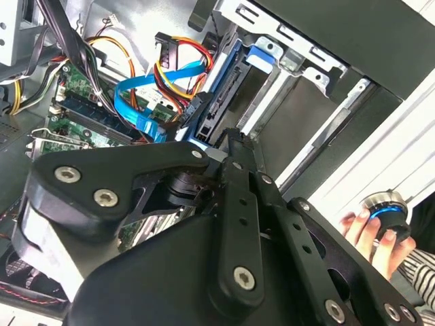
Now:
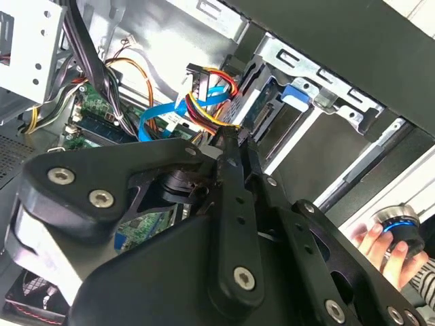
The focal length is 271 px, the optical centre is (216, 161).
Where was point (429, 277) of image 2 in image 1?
[423, 270]
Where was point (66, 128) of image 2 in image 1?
[50, 108]
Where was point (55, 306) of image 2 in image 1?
[38, 287]
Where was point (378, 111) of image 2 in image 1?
[342, 71]
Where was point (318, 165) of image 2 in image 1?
[295, 140]
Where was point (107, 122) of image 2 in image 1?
[91, 103]
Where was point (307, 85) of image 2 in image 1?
[271, 46]
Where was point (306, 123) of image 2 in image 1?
[274, 87]
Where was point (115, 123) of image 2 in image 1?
[99, 103]
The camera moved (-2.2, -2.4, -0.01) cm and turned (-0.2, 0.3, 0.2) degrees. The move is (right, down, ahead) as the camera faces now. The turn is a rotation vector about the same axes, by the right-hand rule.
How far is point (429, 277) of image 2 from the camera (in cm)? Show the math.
Same point in image 1: (423, 270)
Lens distortion: small
Without the rotation = (423, 270) rotated by (0.2, -0.3, -0.2) degrees = (421, 268)
Disparity in y = 268 - 277 = -9 px, too small to triangulate
Depth by eye: about 65.9 cm
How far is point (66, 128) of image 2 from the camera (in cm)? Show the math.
Same point in image 1: (50, 108)
Lens distortion: small
Without the rotation = (50, 108) rotated by (0.2, -0.3, -0.2) degrees = (48, 107)
Disparity in y = 107 - 128 = -21 px
Pixels from centre = 107 - 161 = -54 px
Depth = (focal length * move down - pixels from centre * move ahead) / disparity = (271 * (-2.4) - (-54) * (-0.01)) / (-21) = (-650.4 - 0.54) / (-21) = -650.94 / (-21) = 31.0 cm
